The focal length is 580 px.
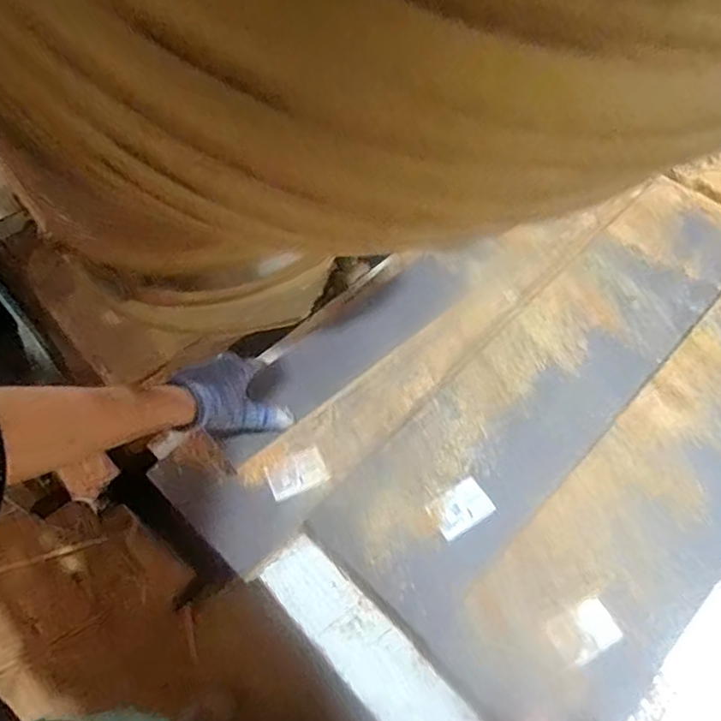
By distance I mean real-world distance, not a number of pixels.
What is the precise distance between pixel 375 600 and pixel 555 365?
0.325 metres

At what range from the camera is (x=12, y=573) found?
1414 mm

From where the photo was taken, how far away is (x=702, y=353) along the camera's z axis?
0.679 m

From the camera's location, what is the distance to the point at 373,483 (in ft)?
1.965

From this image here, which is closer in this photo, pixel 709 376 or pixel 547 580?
pixel 547 580

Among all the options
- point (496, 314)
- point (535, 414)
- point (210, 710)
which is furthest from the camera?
point (210, 710)

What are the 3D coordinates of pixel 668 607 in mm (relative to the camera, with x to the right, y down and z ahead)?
(274, 222, 538)

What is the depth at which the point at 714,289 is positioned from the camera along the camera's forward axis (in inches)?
28.79

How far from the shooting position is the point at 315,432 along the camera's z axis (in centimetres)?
62.9

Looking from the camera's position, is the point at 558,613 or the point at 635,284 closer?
the point at 558,613

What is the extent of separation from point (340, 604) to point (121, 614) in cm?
101.9

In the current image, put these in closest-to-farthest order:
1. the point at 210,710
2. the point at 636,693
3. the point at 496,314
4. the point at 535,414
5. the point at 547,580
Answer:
1. the point at 636,693
2. the point at 547,580
3. the point at 535,414
4. the point at 496,314
5. the point at 210,710

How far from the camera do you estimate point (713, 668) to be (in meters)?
0.522

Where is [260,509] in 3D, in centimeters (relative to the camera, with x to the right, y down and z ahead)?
(-10.4, 15.4, 59.2)

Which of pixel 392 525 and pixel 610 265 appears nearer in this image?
pixel 392 525

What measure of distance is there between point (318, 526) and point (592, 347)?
14.58 inches

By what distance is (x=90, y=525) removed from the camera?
56.69 inches

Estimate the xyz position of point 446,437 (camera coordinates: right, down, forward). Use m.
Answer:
(0.090, 0.082, 0.626)

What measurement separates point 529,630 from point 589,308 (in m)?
0.376

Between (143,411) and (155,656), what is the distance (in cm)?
101.9

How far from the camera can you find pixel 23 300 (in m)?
0.885

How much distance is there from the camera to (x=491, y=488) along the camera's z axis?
0.599 m

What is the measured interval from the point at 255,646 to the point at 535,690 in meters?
0.882
